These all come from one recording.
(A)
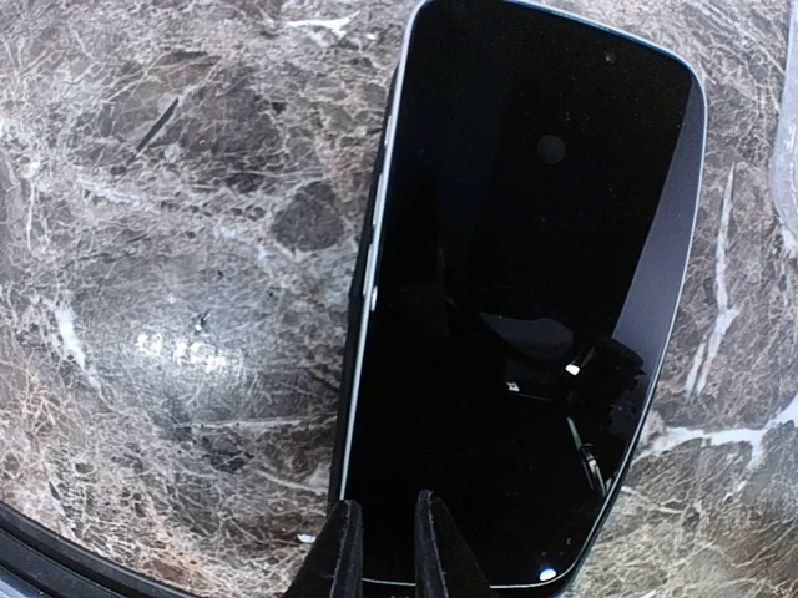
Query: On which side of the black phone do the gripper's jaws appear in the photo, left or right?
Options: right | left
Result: left
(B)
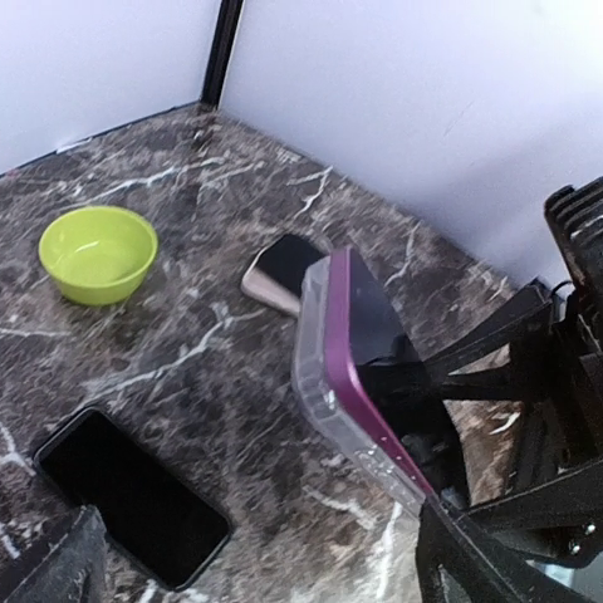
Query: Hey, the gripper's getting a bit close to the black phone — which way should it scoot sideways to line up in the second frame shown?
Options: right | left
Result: left
